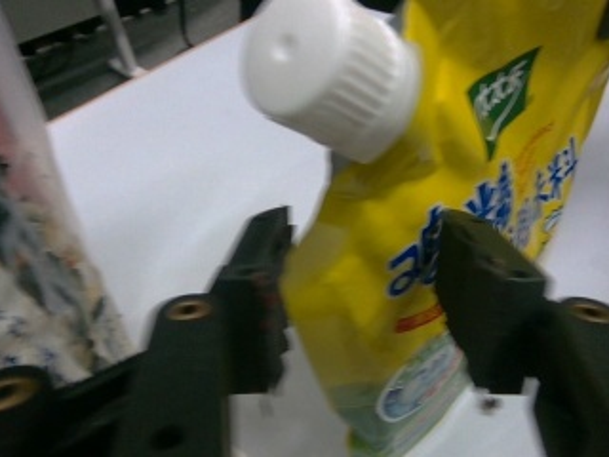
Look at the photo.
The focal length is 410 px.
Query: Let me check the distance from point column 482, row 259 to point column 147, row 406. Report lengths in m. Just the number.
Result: 0.060
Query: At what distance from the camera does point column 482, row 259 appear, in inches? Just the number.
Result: 3.0
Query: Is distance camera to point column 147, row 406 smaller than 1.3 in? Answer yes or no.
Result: No
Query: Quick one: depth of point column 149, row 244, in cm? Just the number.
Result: 29.0
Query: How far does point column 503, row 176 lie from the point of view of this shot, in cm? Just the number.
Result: 11.8
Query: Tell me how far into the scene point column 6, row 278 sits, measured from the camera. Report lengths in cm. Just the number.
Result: 8.4
